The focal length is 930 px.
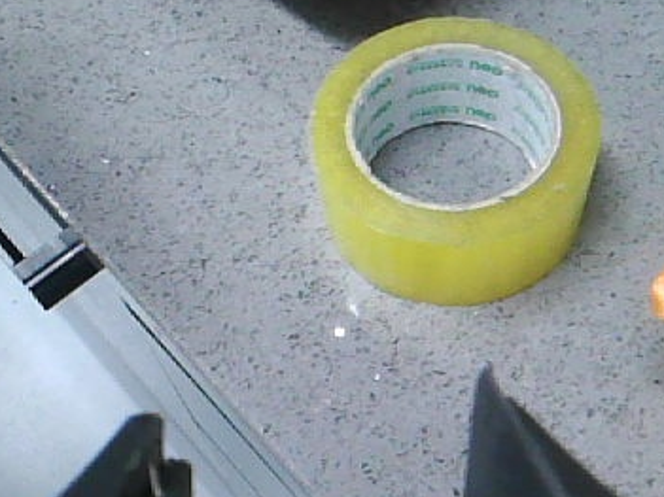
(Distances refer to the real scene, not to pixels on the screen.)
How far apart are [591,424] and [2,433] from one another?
3.573ft

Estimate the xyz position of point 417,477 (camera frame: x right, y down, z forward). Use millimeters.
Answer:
(30, 82, 337)

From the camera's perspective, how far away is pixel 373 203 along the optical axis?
342mm

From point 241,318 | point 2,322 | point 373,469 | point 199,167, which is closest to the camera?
point 373,469

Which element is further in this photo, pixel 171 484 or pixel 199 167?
pixel 199 167

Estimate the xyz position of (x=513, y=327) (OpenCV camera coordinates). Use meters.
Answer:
(0.070, 0.031, 0.365)

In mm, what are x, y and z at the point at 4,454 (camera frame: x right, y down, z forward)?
(-440, 277, 1254)

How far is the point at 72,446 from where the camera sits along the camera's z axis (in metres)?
1.252

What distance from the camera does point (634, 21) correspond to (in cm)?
43.8

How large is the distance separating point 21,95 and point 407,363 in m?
0.232

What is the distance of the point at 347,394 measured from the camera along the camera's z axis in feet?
1.167

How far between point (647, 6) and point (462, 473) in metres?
0.243

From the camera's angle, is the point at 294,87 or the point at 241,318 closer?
the point at 241,318

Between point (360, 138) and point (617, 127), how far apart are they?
0.116 meters

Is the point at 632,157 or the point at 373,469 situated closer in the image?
the point at 373,469

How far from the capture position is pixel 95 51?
45.8cm

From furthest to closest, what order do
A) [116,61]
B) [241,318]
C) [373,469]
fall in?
1. [116,61]
2. [241,318]
3. [373,469]

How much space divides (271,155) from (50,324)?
101.8 centimetres

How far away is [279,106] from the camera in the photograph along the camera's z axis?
0.431m

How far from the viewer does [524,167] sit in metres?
0.403

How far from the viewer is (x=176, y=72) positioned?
0.447m

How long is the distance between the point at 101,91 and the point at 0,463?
0.941m

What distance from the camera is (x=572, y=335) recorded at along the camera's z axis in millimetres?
361
